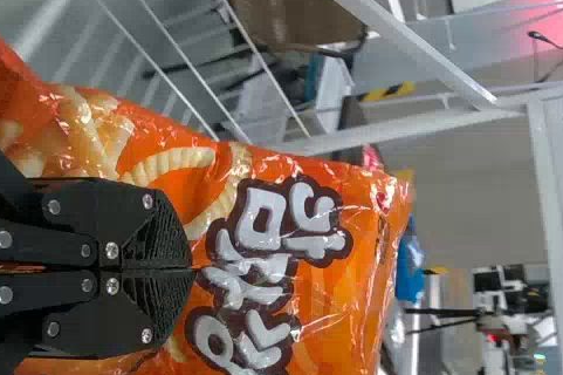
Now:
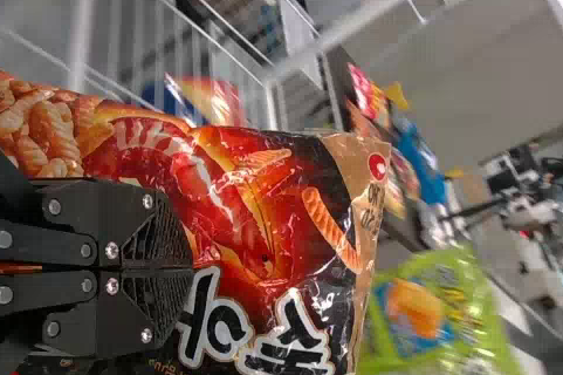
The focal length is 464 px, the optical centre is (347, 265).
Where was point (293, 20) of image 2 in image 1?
[331, 77]
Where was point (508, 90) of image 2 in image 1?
[511, 212]
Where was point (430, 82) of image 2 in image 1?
[440, 179]
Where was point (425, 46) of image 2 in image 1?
[445, 145]
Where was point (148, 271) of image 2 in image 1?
on the gripper
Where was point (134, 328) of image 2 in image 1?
on the gripper
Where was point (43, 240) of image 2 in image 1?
on the gripper
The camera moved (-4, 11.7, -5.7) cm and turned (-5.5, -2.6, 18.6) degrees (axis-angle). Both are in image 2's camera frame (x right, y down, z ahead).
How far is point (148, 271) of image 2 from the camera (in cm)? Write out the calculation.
Same point in image 1: it moves with the camera, so can't triangulate
Depth ≈ 14.3 cm
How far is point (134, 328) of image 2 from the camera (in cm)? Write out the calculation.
Same point in image 1: it moves with the camera, so can't triangulate
Depth ≈ 13.5 cm
